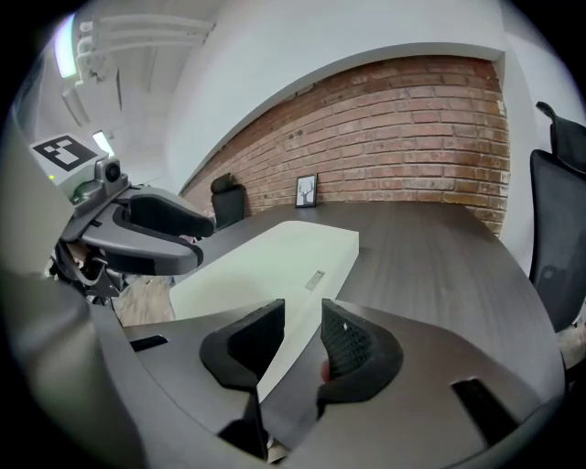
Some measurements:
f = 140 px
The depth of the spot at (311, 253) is 23.6 centimetres.
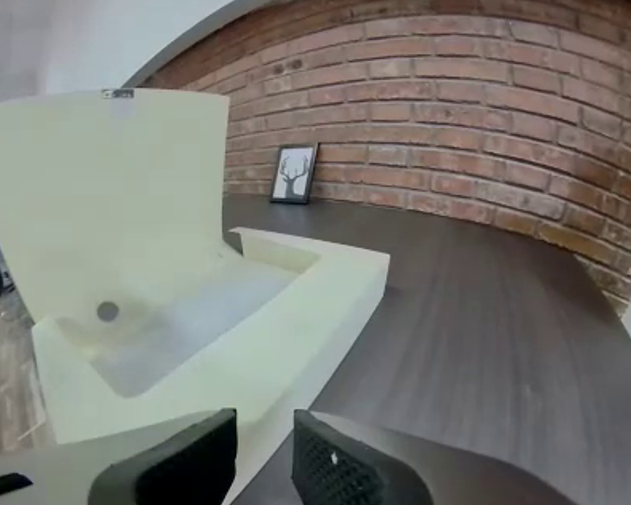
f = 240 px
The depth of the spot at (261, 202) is 82.6 centimetres.
